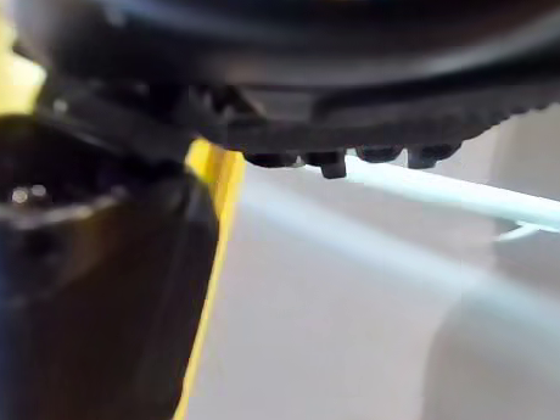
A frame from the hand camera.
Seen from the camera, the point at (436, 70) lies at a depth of 45 mm.
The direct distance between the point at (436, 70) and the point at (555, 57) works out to 15 mm.
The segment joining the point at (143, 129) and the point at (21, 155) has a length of 14 mm.
